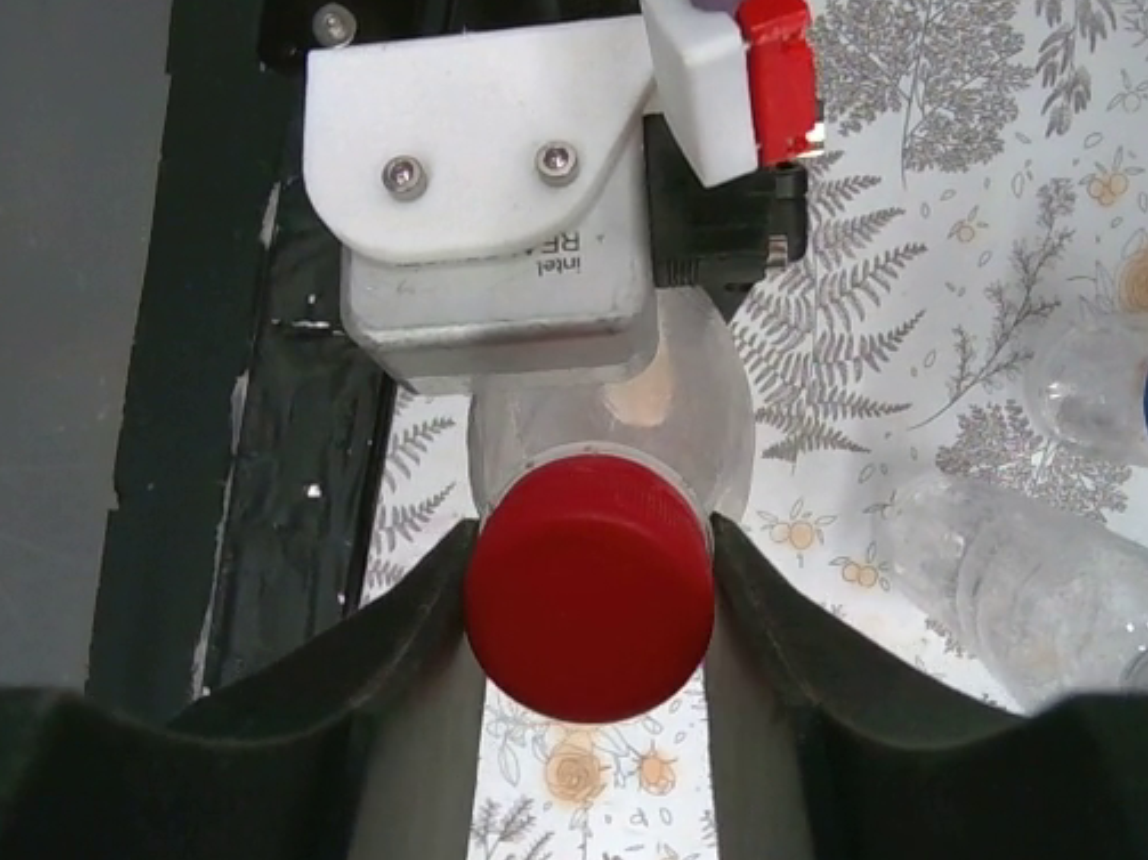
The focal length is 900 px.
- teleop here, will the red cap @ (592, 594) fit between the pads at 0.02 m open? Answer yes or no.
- no
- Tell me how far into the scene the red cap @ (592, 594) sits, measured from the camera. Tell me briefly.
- It's about 0.116 m away.
